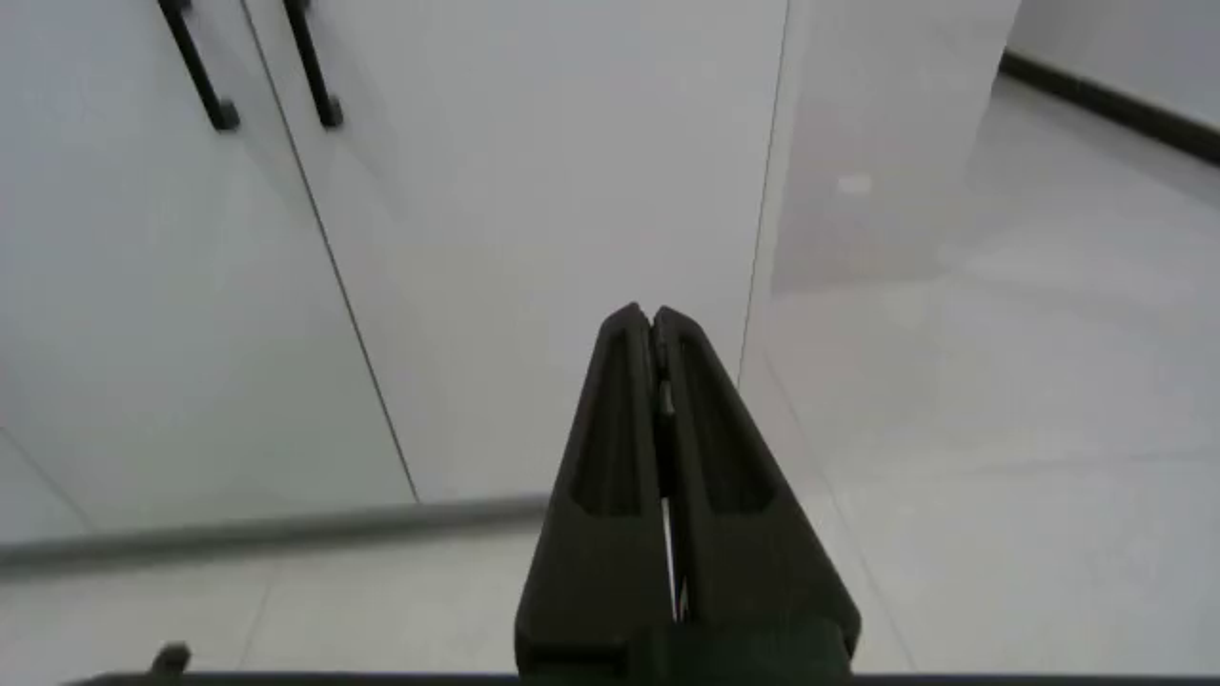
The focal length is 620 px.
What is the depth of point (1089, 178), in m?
1.476
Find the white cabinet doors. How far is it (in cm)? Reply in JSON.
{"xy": [534, 229], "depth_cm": 54.1}
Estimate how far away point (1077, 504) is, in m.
0.812
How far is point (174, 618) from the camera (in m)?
0.773
